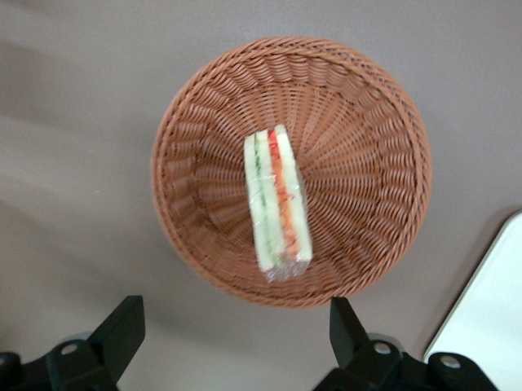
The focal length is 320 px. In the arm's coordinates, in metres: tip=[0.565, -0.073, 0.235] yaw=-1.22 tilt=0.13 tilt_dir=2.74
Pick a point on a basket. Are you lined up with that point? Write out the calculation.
Basket: pixel (352, 121)
Where the gripper would land: (261, 219)
Error right in the picture ≈ 0.094 m
Error up in the picture ≈ 0.086 m
Picture right, in the arm's axes = (cos(yaw), sin(yaw)) = (cos(-1.22), sin(-1.22)) = (0.344, -0.939)
Picture up, in the arm's axes = (-sin(yaw), cos(yaw)) = (0.939, 0.344)
Move = error right · picture right + error up · picture up = 0.094 · (0.344, -0.939) + 0.086 · (0.939, 0.344) = (0.113, -0.059) m
New position = tip + move = (0.565, -0.073) + (0.113, -0.059) = (0.678, -0.132) m
Distance to move = √(0.113² + (-0.059)²) = 0.127 m
Lined up (within 0.02 m)? 0.127 ≥ 0.02, so no
